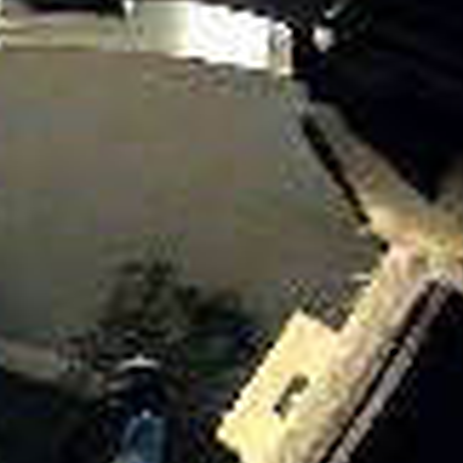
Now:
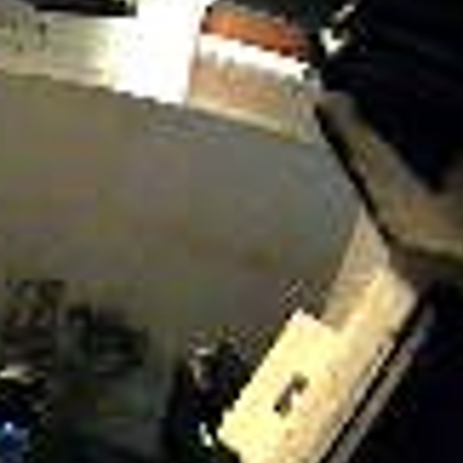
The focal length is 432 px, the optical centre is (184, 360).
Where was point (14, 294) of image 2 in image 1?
[119, 278]
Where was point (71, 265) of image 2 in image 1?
[174, 247]
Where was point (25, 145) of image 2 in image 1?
[125, 124]
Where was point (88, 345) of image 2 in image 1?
[195, 327]
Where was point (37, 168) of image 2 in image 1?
[139, 147]
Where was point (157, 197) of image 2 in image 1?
[267, 171]
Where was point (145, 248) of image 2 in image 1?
[256, 226]
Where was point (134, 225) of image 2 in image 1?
[243, 203]
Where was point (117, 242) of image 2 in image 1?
[225, 221]
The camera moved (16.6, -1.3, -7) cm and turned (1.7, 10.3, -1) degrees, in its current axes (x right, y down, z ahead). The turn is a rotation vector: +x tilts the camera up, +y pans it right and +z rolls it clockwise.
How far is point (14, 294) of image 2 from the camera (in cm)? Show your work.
Match in image 1: (119, 278)
Lens distortion: too large to triangulate
Estimated depth ≈ 206.5 cm
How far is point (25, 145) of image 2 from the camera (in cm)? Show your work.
Match in image 1: (125, 124)
Lens distortion: too large to triangulate
Estimated depth ≈ 170.4 cm
